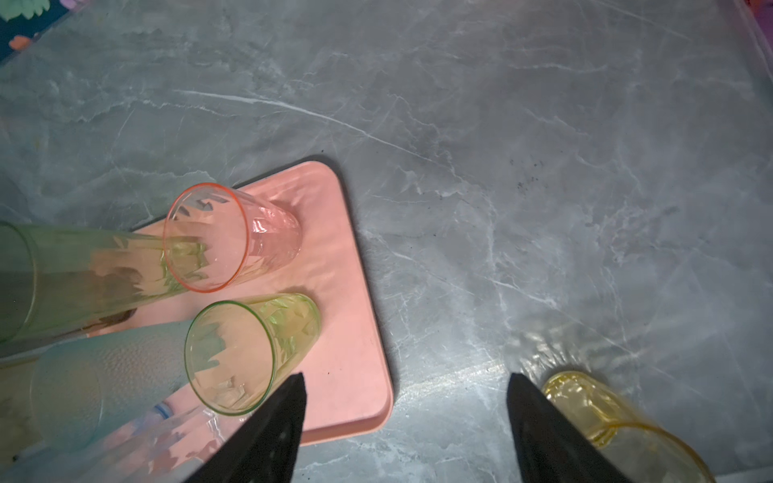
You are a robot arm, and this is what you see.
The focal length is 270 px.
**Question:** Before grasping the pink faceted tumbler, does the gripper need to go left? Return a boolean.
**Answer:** true

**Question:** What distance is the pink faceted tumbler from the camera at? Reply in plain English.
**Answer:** I'd estimate 227 mm.

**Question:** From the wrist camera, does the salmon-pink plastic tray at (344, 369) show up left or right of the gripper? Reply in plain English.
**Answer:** That's left.

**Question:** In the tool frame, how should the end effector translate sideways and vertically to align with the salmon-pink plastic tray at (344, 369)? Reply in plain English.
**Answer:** It's 58 mm left and 160 mm down.

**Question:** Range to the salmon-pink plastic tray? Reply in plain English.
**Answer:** I'd estimate 289 mm.

